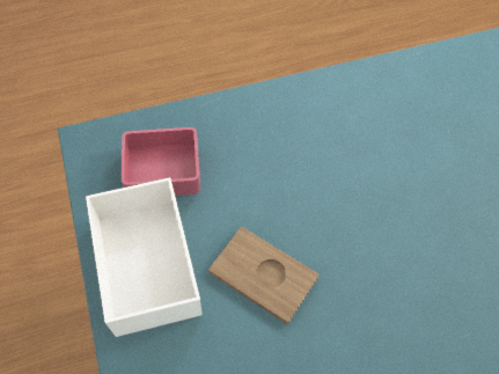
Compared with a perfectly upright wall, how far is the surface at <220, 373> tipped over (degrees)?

90 degrees

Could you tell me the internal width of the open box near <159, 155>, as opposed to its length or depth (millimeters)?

76 mm

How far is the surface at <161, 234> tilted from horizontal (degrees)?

0 degrees

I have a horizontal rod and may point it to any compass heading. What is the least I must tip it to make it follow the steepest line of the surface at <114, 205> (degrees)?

90 degrees

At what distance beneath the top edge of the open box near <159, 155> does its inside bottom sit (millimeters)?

32 mm

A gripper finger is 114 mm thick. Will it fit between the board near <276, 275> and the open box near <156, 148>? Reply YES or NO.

NO

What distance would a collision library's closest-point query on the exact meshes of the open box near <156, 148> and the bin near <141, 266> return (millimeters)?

9 mm

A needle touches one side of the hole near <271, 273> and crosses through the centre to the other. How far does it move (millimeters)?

36 mm

